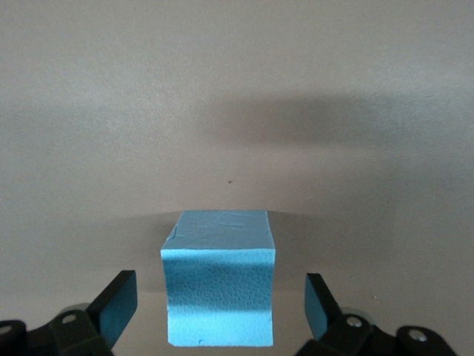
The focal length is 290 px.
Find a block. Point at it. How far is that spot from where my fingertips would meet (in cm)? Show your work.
Where the fingertips would meet: pixel (221, 289), depth ~ 16.4 cm
Block: pixel (219, 297), depth ~ 14.6 cm
Forward = object depth - fingertip depth = 14.6 - 16.4 = -1.8 cm
Right of the fingertips ~ 0.0 cm
Down from the fingertips ~ -0.3 cm
Total distance = sqrt(forward**2 + right**2 + down**2) = sqrt((-1.8)**2 + 0.0**2 + (-0.3)**2) = 1.8 cm
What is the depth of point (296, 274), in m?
0.204
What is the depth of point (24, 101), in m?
0.182
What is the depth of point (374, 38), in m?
0.171
